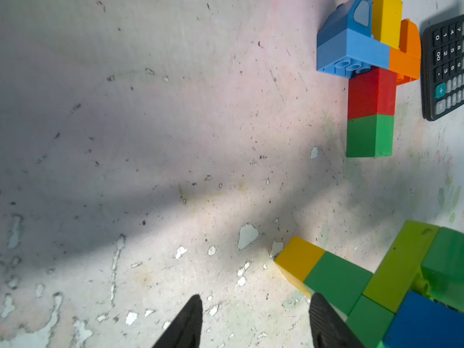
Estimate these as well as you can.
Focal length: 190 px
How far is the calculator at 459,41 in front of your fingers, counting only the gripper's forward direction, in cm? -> I'd say 27.0 centimetres.
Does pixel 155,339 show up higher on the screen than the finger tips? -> No.
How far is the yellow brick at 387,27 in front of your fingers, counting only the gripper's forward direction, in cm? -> I'd say 15.5 centimetres.
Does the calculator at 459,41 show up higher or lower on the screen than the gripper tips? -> In the photo, the calculator at 459,41 appears higher than the gripper tips.
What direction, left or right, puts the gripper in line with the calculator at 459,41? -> Right, as far as I can tell.
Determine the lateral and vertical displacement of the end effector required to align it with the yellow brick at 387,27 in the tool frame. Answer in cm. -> The gripper should go 11.9 centimetres to the right and 12.8 centimetres up.
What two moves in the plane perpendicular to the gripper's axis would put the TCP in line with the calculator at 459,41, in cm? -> To line the gripper up with the calculator at 459,41 in its own frame, it should move 28.7 centimetres to the right and 13.4 centimetres up.
